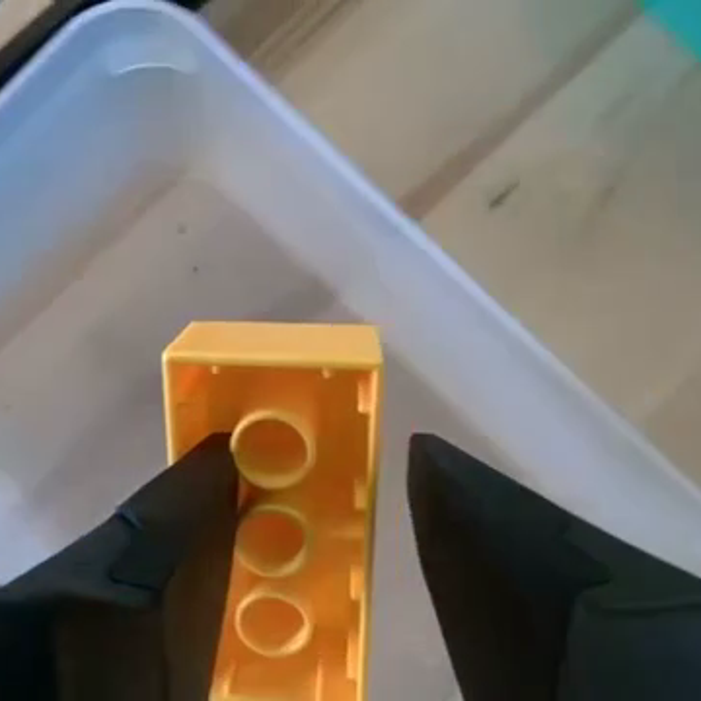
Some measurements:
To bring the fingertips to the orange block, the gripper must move 10 mm to the left, 19 mm up and 8 mm back.
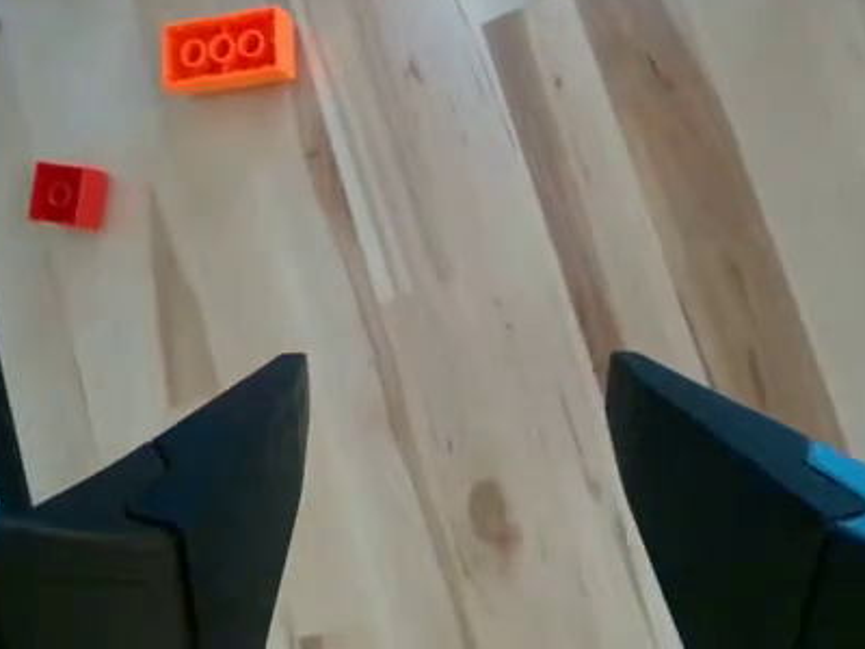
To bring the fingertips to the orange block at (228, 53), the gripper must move 99 mm to the left, 29 mm up and 277 mm forward.
